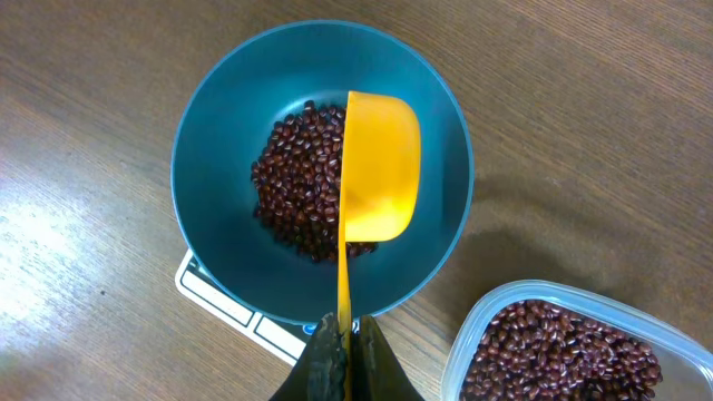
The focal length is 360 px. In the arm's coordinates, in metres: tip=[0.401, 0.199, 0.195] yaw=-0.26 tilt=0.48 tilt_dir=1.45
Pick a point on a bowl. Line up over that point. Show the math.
Bowl: at (224, 124)
Spot straight below the gripper: (370, 261)
Error right in the image ≈ -0.093 m
Error up in the image ≈ 0.089 m
Image right, in the arm's axes = (cos(yaw), sin(yaw)) = (cos(-0.26), sin(-0.26)) = (0.966, -0.257)
Image up, in the arm's axes = (-sin(yaw), cos(yaw)) = (0.257, 0.966)
Move = error right · image right + error up · image up = -0.093 · (0.966, -0.257) + 0.089 · (0.257, 0.966) = (-0.067, 0.110) m
New position = tip + move = (0.401, 0.199) + (-0.067, 0.110) = (0.334, 0.309) m
Distance to move = √((-0.067)² + 0.110²) = 0.129 m
Lined up to begin with (within 0.02 m)? 0.129 ≥ 0.02, so no
